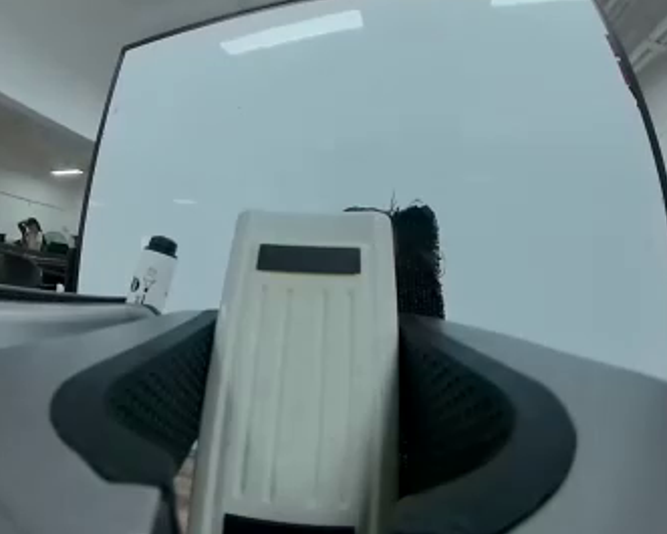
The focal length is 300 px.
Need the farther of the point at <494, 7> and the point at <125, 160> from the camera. The point at <125, 160>
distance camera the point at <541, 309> 17.9 inches
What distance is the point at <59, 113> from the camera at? 71.9 inches
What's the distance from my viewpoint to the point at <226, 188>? 21.7 inches
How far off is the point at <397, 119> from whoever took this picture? 19.2 inches
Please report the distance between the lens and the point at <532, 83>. 17.3 inches
